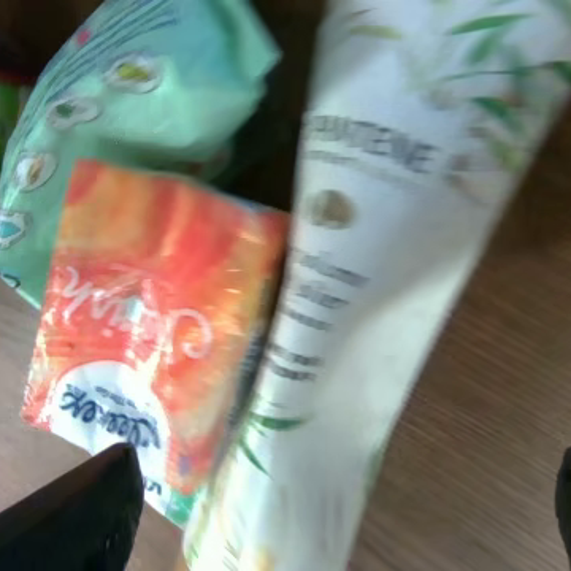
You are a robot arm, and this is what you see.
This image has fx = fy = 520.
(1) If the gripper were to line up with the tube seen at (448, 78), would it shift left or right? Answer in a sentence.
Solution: Relative to the end effector, the tube seen at (448, 78) falls on the right.
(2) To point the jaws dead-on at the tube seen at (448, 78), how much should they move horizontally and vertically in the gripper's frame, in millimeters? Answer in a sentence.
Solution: Move the gripper 21 millimeters to the right and 66 millimeters up.
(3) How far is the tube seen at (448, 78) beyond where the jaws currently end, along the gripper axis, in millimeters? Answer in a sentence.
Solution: Counting only the direction the gripper points, the tube seen at (448, 78) is ahead of the jaw tips by 40 millimeters.
